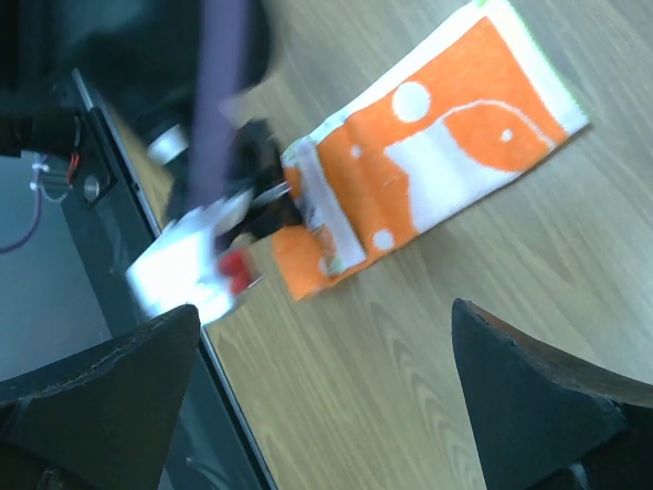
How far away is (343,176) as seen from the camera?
0.362 m

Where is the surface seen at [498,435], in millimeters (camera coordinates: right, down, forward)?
(42, 46, 103)

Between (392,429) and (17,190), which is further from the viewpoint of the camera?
(17,190)

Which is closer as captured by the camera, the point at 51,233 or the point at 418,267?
the point at 418,267

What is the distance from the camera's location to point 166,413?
12.1 cm

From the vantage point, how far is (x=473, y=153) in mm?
309

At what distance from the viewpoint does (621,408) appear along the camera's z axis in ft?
0.193

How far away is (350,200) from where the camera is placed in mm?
358

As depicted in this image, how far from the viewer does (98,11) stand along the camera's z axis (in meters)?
0.164

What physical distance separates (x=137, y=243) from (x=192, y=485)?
27.5 cm

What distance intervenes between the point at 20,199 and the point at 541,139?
27.31 inches

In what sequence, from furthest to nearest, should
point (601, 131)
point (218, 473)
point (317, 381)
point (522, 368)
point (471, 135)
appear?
1. point (218, 473)
2. point (317, 381)
3. point (471, 135)
4. point (601, 131)
5. point (522, 368)

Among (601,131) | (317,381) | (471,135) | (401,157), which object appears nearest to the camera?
(601,131)

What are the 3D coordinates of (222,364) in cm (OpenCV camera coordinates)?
(-10.6, 12.2, 44.7)

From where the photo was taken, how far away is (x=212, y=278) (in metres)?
0.213

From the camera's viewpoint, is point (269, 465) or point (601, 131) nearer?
point (601, 131)

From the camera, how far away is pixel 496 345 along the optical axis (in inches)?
4.09

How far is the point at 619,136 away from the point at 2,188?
0.789 meters

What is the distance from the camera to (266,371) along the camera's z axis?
1.371 feet

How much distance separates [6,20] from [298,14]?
0.262m

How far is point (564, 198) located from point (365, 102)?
0.549 feet

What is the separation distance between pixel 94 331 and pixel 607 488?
0.605m

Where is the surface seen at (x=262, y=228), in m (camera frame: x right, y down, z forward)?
(-0.039, -0.010, 0.268)
